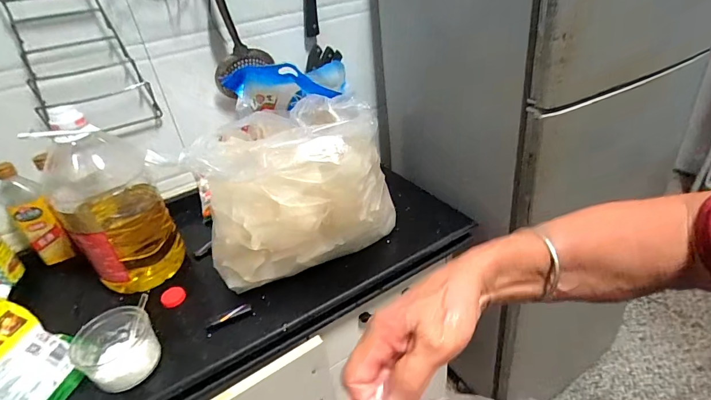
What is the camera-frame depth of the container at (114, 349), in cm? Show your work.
Opposite edges: (72, 364), (152, 326)
True size across the view ≈ 13.6 cm
Size in the image = √((152 - 72)² + (364 - 326)²) = 89 px
Focal length ≈ 390 px
Distance from the camera = focal length × true size / size in the image = 390 × 13.6 / 89 = 59.6 cm
